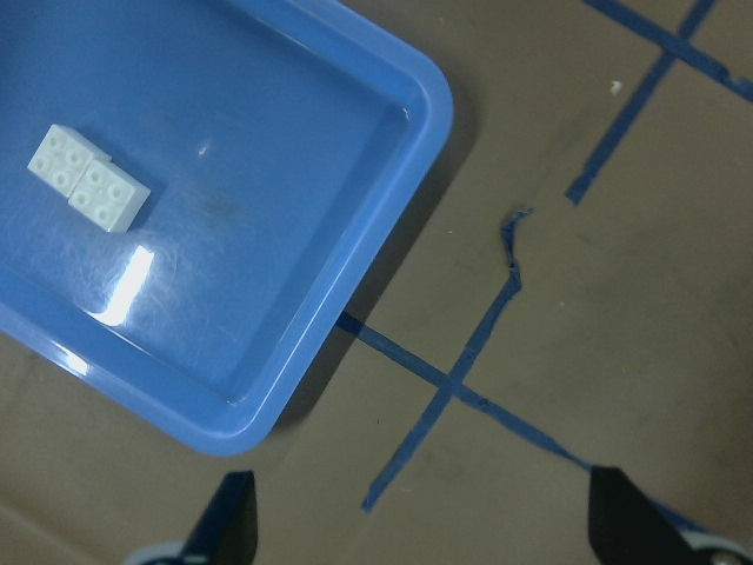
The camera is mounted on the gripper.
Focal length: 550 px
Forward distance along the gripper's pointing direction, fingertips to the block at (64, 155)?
~182 mm

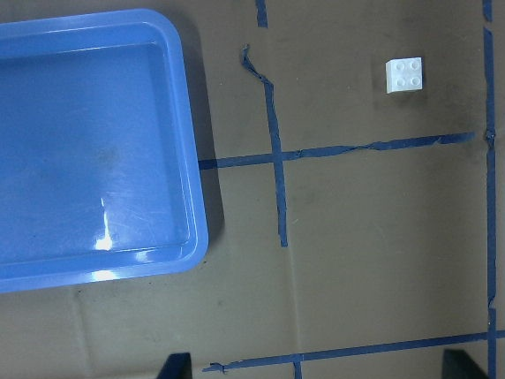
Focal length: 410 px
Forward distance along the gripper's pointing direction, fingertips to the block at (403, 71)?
~280 mm

